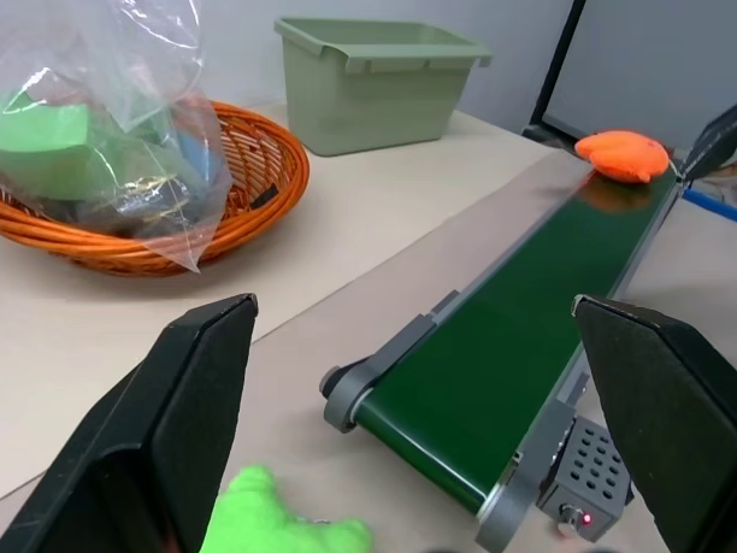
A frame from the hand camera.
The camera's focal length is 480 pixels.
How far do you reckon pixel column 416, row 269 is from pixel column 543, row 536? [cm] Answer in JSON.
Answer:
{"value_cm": 25.5}
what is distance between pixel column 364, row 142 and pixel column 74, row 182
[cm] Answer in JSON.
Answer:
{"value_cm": 38.3}
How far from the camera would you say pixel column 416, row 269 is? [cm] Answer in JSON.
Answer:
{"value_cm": 46.2}
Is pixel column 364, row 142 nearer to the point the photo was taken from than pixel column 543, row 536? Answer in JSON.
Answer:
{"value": false}
